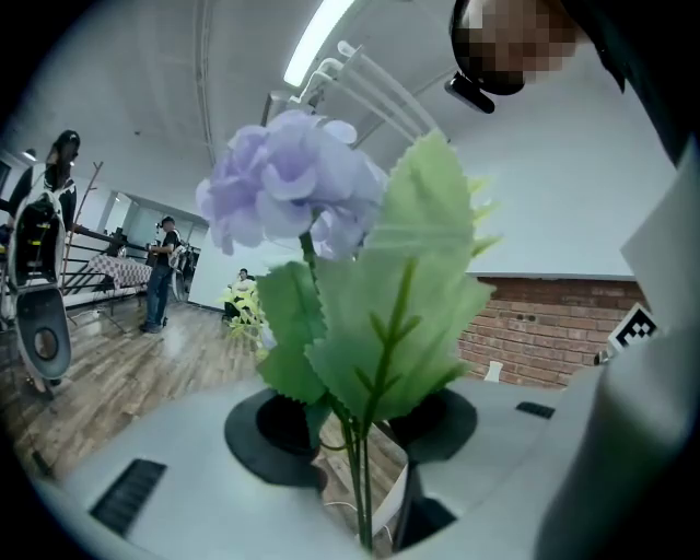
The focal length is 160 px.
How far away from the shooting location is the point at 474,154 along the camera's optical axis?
0.97 m

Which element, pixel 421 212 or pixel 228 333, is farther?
pixel 228 333

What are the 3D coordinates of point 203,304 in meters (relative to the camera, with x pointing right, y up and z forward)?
(-3.287, -0.537, 2.972)

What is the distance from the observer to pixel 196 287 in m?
2.88

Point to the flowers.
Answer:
(294, 181)

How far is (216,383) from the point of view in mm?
1160

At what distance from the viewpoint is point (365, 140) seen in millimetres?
1771

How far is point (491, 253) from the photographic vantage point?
2.681 feet

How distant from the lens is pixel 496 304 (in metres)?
0.84

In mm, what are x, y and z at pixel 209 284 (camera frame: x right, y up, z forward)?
(-3147, -90, 3030)

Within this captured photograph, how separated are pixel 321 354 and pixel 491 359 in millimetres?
1220

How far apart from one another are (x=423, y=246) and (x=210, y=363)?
230.7 centimetres

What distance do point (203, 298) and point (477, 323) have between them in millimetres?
4618

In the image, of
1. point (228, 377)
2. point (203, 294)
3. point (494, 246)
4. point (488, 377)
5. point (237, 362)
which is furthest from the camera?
point (203, 294)

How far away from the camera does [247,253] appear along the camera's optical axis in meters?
3.47

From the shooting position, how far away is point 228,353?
1.77m

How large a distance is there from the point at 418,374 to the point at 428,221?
0.196 feet

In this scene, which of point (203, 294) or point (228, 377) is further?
point (203, 294)
